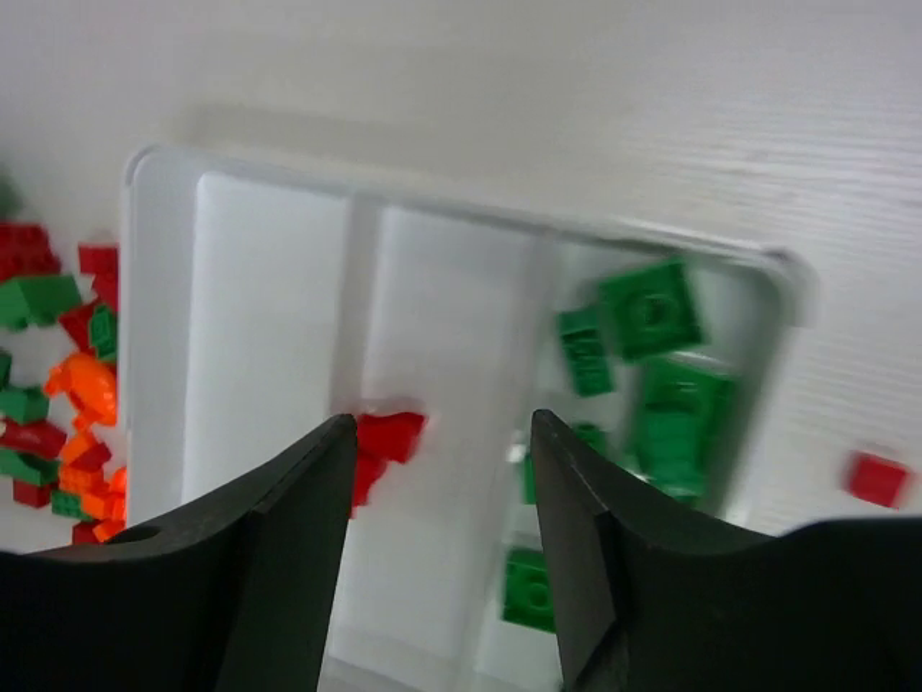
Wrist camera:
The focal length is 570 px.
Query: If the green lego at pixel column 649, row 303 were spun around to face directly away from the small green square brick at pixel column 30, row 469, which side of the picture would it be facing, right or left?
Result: right
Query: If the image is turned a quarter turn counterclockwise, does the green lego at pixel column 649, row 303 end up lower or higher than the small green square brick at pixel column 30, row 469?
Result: higher
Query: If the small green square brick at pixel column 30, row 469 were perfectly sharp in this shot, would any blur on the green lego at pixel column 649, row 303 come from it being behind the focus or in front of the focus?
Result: in front of the focus
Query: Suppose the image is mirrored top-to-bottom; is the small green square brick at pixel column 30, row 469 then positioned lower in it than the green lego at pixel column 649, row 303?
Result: no
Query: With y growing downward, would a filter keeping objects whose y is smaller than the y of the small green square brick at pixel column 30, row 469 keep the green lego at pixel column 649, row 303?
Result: yes
